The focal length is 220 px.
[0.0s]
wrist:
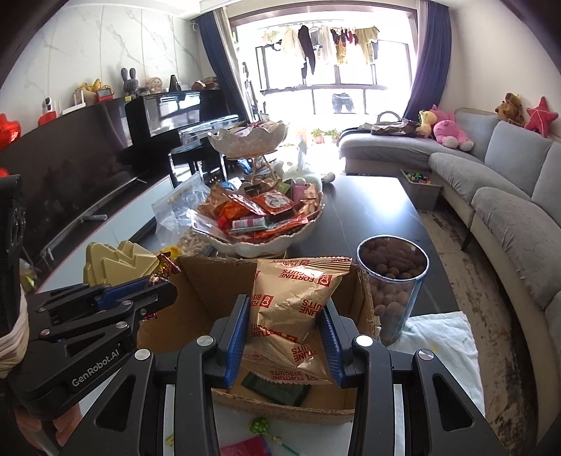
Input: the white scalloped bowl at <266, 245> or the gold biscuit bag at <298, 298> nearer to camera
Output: The gold biscuit bag
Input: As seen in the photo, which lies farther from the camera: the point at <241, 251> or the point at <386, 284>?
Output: The point at <241, 251>
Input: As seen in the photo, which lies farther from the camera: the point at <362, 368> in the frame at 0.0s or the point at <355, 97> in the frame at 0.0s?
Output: The point at <355, 97> in the frame at 0.0s
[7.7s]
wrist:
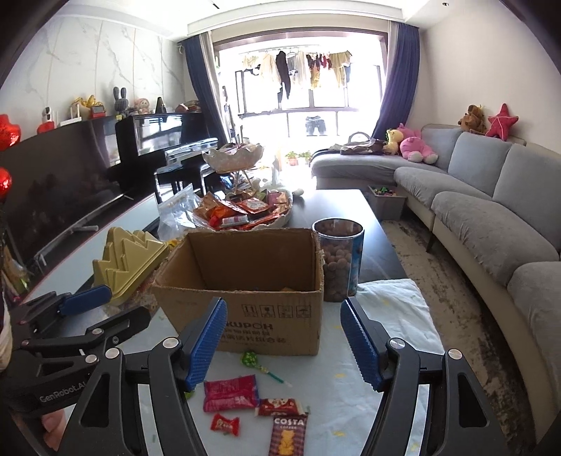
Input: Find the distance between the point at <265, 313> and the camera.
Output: 0.249 m
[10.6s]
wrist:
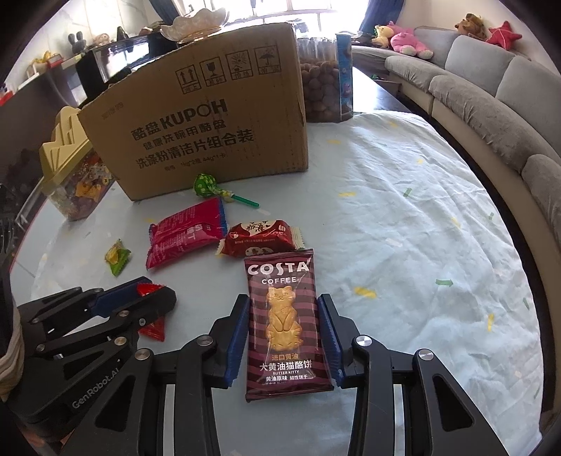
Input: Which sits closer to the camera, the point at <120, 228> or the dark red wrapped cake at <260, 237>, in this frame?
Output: The dark red wrapped cake at <260, 237>
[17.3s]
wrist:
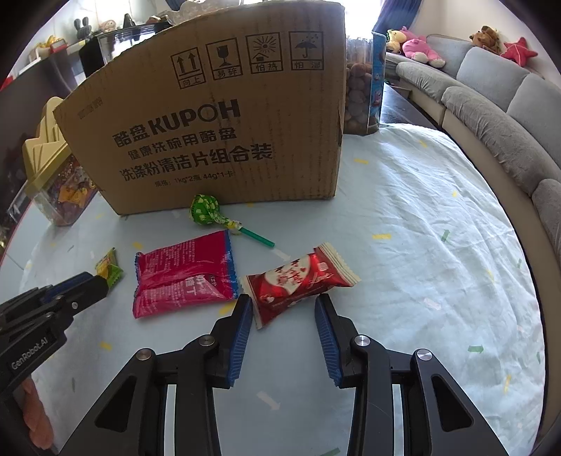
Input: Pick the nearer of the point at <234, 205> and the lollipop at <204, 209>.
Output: The lollipop at <204, 209>
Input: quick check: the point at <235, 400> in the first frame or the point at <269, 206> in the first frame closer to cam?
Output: The point at <235, 400> in the first frame
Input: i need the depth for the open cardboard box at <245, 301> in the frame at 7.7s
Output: 0.240 m
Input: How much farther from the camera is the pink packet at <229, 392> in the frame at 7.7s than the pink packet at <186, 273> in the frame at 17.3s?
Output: 0.111 m
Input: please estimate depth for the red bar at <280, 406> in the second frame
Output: 0.218 m
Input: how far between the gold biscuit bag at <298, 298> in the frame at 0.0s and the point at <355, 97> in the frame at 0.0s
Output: 4.239 m
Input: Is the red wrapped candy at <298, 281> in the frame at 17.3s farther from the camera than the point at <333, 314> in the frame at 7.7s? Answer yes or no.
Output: No
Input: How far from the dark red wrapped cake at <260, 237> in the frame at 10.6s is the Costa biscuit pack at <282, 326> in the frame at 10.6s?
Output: 0.064 m
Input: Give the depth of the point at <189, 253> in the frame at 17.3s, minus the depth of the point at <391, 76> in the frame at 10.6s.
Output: -0.972 m
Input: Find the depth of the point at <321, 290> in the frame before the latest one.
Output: 0.139 m
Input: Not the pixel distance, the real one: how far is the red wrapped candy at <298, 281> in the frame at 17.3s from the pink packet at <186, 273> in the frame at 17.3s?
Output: 0.072 m
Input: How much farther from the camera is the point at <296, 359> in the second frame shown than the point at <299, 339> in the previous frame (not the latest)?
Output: 0.202 m
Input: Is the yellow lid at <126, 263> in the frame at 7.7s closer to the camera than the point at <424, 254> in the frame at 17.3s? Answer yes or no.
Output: No
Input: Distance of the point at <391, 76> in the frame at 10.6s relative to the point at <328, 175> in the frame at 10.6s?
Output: 1.670 m
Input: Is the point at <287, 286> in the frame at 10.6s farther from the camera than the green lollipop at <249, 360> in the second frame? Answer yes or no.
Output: No
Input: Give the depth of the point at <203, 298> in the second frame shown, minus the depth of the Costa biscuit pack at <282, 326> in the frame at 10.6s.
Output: 0.139 m
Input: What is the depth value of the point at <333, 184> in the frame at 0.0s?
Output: 0.797 m
